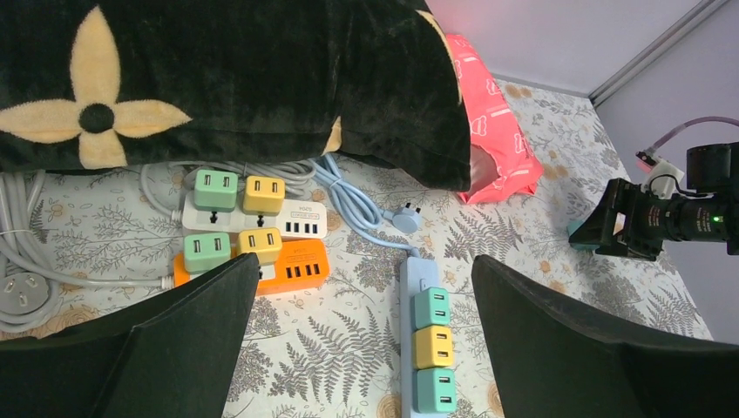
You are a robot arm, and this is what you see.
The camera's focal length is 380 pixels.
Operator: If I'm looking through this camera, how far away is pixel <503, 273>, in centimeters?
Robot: About 11.8 centimeters.
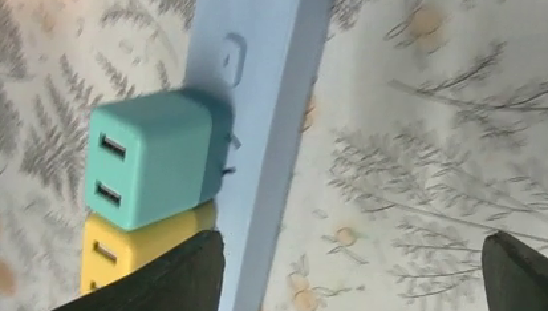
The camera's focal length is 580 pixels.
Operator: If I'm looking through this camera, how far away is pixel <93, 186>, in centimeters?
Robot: About 20.6 centimeters.
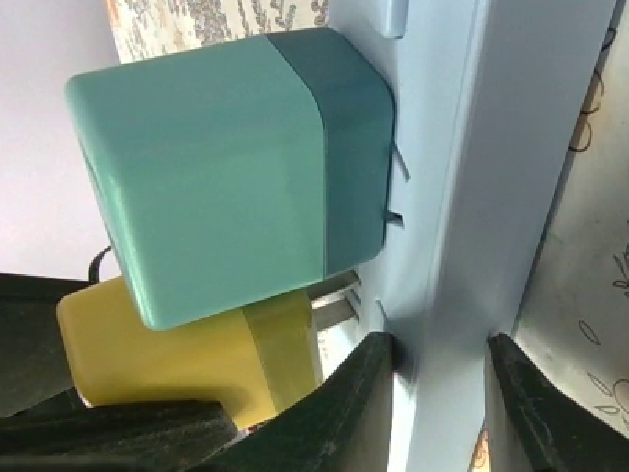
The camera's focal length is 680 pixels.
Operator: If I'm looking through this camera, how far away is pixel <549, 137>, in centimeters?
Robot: About 10.5 centimeters.
